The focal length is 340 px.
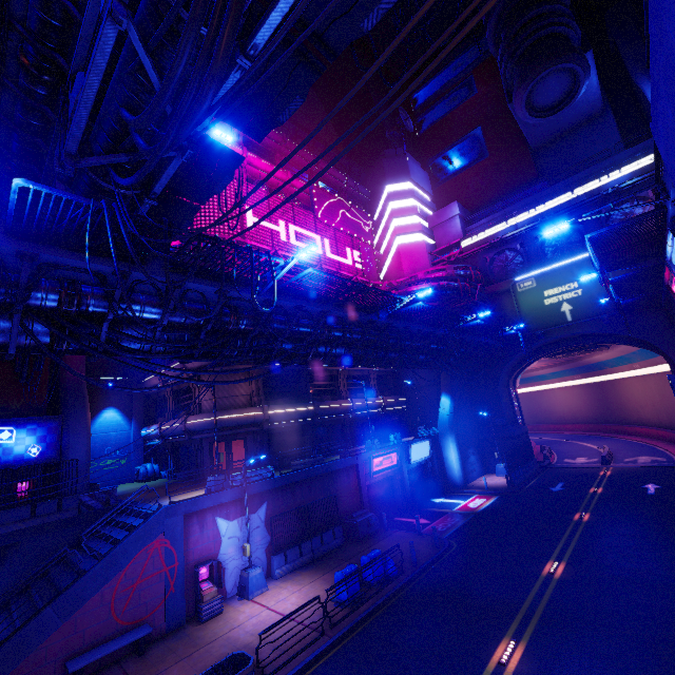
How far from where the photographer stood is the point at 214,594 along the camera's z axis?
47.4 feet

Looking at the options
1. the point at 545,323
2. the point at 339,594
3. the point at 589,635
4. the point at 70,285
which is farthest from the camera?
the point at 545,323

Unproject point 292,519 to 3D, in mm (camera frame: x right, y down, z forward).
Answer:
(-2465, 10006, 18562)

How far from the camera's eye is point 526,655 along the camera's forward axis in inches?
395

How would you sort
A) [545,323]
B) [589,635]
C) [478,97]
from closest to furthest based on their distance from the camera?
1. [589,635]
2. [545,323]
3. [478,97]

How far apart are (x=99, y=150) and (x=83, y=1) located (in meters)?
4.20

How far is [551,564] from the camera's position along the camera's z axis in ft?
49.3

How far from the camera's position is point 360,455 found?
78.3ft

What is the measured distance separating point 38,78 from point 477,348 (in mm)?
29269

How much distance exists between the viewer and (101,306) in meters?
9.80

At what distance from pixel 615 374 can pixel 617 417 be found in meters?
6.24

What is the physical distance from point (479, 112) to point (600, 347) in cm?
3607

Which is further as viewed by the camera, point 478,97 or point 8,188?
point 478,97

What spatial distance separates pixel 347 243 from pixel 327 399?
17.5 meters

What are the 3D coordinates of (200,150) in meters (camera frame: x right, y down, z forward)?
(-5.80, -7.96, 14.34)

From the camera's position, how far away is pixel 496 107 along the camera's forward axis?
45.9 metres

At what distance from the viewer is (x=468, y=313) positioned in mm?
36656

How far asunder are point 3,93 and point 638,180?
42.5 meters

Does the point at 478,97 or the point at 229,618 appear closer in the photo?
the point at 229,618

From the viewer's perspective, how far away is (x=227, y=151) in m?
14.5

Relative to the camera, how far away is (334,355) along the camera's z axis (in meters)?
18.2

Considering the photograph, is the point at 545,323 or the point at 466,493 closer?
the point at 466,493

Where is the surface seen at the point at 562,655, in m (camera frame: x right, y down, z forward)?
(6.57, 9.27, 9.84)
